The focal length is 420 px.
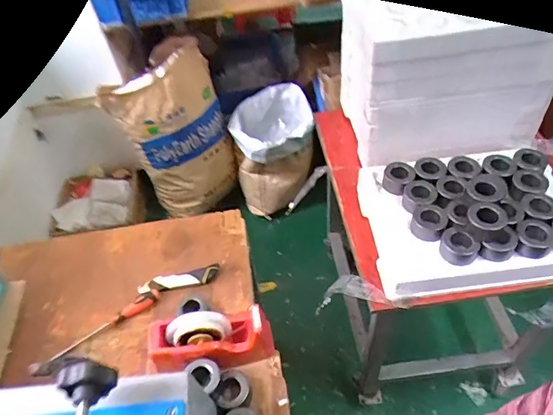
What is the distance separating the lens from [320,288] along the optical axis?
1628mm

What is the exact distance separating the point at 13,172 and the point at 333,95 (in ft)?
4.132

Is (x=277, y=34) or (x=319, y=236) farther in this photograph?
(x=277, y=34)

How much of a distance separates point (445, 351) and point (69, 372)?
4.005 feet

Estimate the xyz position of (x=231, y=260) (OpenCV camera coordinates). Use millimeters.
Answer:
(-94, 110, 887)

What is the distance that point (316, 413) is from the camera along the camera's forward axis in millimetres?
1269

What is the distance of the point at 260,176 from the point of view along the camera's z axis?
1669mm

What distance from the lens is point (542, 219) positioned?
743 millimetres

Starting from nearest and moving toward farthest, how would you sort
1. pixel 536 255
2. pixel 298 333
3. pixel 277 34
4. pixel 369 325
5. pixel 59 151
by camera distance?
pixel 536 255 < pixel 369 325 < pixel 298 333 < pixel 59 151 < pixel 277 34

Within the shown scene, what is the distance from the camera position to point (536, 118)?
0.959 metres

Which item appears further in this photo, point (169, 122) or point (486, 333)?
point (169, 122)

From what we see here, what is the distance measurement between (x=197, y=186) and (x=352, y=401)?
0.962 m

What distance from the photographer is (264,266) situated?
178.6cm

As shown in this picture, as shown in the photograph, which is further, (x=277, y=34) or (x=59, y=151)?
(x=277, y=34)

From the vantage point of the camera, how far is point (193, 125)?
155.0 centimetres

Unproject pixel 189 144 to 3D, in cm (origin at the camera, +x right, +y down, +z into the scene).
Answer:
(-32.1, -23.2, 155.6)

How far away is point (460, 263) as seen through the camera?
0.726 m

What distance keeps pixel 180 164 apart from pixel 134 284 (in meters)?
0.773

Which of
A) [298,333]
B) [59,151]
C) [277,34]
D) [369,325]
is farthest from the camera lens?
[277,34]

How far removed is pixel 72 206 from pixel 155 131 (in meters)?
0.444

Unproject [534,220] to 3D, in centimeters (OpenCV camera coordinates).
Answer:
(45.2, 2.3, 74.2)

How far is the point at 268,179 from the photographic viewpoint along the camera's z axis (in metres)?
1.646

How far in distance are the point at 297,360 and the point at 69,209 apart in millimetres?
1002
